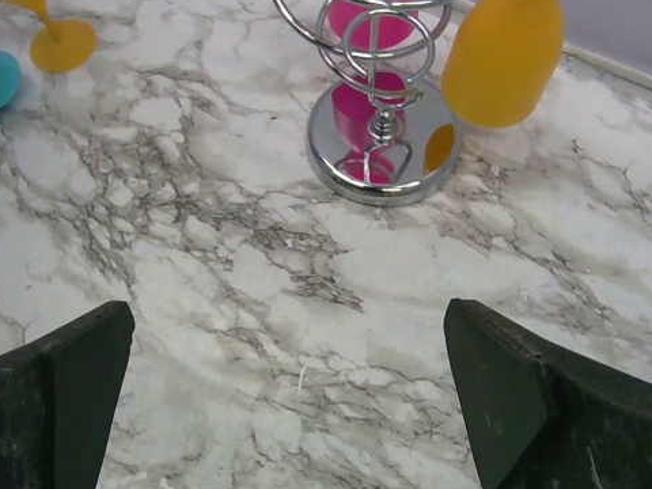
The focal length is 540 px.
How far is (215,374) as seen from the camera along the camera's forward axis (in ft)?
1.453

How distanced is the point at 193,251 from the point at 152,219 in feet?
0.176

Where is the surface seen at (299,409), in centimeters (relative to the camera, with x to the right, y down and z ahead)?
(-2.1, 13.3, 43.0)

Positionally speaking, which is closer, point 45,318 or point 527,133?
point 45,318

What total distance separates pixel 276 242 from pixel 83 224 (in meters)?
0.186

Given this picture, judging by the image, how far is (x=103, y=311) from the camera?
131 millimetres

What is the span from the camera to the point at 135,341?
45.6 cm

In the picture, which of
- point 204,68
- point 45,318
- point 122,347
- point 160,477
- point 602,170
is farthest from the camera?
point 204,68

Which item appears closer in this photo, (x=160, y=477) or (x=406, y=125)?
(x=160, y=477)

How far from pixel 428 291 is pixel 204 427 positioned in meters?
0.218

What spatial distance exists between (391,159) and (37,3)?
1.238 ft

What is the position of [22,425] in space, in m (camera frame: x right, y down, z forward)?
(-0.052, 0.031, 0.090)

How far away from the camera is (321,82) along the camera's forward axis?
551 mm

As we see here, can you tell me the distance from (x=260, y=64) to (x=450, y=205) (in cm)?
24.9

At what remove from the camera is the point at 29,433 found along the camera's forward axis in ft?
0.301

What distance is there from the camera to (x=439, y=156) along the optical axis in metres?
0.491

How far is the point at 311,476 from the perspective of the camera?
0.411m

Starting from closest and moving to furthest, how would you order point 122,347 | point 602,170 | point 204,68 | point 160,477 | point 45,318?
point 122,347, point 160,477, point 45,318, point 602,170, point 204,68

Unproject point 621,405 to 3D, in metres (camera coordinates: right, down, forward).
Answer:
(0.041, 0.022, 0.074)

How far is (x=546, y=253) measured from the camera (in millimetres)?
472

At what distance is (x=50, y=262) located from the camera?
486 mm

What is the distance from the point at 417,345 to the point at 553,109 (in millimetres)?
275

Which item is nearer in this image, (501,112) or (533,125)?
(501,112)
